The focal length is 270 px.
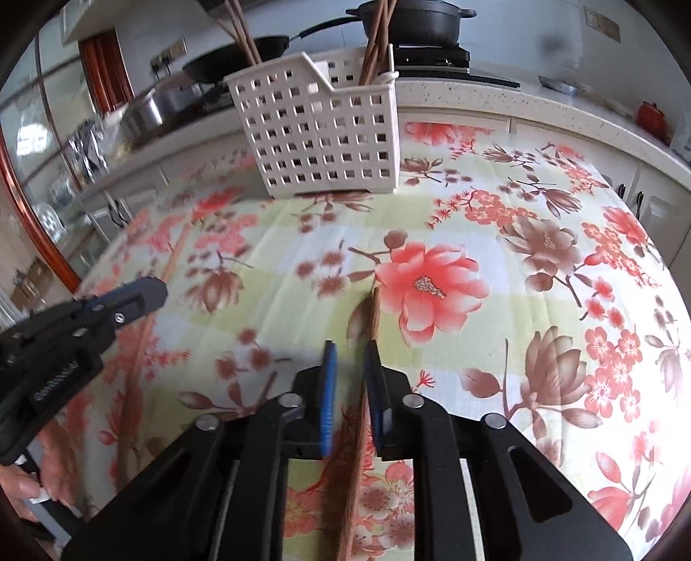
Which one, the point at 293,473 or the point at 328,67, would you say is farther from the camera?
the point at 328,67

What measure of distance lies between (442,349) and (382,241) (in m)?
0.10

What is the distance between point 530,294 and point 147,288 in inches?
9.51

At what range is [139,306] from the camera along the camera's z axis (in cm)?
11.9

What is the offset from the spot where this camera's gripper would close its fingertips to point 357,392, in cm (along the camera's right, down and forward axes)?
(0.4, 1.9, 0.1)

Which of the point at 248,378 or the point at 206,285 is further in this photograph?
the point at 206,285

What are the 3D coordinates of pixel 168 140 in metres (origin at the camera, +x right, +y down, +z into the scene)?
(-0.377, -0.308, 0.407)

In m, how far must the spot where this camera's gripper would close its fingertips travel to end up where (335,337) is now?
0.03

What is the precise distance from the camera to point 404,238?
203 millimetres

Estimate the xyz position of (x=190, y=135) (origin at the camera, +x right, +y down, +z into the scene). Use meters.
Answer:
(-0.307, -0.294, 0.395)

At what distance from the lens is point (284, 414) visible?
74 mm

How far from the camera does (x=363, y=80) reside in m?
0.20

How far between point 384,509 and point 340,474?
0.03 metres

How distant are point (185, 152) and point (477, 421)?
0.63m

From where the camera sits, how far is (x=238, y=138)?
39.8 cm

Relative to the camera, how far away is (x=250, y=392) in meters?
0.14

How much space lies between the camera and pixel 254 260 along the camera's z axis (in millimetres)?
214

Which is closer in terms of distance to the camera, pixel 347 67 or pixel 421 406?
pixel 421 406

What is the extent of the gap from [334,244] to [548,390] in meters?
0.18

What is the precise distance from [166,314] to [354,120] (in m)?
0.23

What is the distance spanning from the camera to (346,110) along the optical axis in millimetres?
189

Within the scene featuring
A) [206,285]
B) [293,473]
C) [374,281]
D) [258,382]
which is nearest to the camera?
[293,473]

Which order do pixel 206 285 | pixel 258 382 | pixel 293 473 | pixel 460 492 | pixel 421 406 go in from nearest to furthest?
pixel 460 492
pixel 421 406
pixel 293 473
pixel 258 382
pixel 206 285

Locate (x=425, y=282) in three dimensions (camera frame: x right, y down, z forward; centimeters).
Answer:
(5.1, -0.2, 17.1)

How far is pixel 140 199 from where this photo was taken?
0.60 m

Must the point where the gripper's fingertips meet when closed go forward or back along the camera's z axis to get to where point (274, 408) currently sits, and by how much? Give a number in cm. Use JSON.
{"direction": "back", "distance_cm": 5.4}

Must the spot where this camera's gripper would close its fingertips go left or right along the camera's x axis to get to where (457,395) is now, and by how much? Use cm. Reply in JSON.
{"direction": "right", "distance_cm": 5.5}
